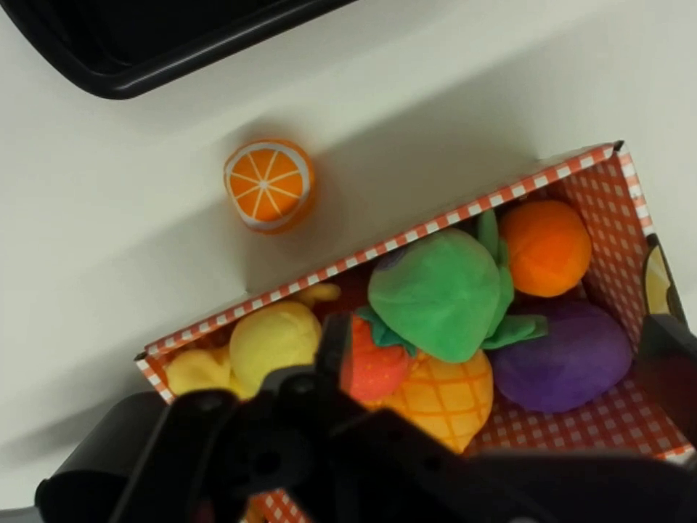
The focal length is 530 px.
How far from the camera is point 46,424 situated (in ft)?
1.48

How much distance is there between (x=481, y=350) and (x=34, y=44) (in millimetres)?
303

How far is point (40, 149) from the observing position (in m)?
0.36

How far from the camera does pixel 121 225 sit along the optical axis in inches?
14.63

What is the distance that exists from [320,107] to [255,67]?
0.144 feet

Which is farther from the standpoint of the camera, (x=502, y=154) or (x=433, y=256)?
(x=502, y=154)

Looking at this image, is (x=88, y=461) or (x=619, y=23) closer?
(x=619, y=23)

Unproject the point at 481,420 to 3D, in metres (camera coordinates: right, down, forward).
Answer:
(0.079, 0.095, 0.311)

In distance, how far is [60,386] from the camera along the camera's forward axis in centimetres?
43.2

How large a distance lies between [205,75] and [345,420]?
0.924ft

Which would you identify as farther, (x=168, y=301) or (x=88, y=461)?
(x=168, y=301)

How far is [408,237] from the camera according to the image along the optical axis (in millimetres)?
252

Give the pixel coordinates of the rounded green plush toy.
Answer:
(439, 292)

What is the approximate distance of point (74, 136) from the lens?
351mm

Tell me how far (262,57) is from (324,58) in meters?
0.04

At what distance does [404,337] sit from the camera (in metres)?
0.26

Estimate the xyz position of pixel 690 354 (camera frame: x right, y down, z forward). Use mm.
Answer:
(84, 23, 126)

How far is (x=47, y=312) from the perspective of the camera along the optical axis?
406 millimetres
